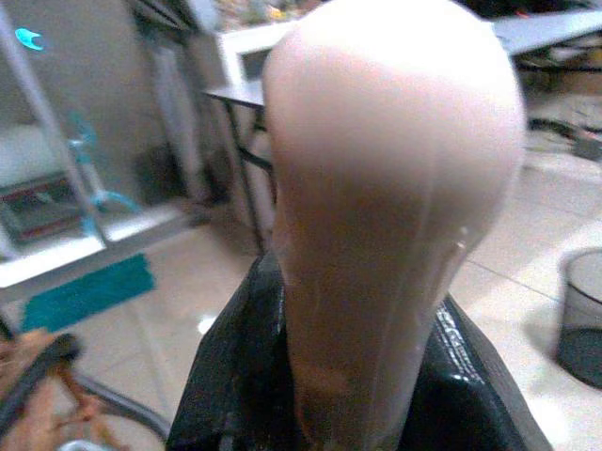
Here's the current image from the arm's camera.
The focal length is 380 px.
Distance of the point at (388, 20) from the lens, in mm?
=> The camera sees the point at (388, 20) at a depth of 56mm.
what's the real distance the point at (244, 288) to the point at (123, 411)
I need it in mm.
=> From the point at (244, 288) to the point at (123, 411) it is 1058mm.
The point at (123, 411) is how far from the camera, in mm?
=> The camera sees the point at (123, 411) at a depth of 934mm.
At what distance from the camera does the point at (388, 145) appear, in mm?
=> In camera coordinates, the point at (388, 145) has a depth of 56mm.
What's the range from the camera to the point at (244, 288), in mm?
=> In this image, the depth of the point at (244, 288) is roughly 76mm.
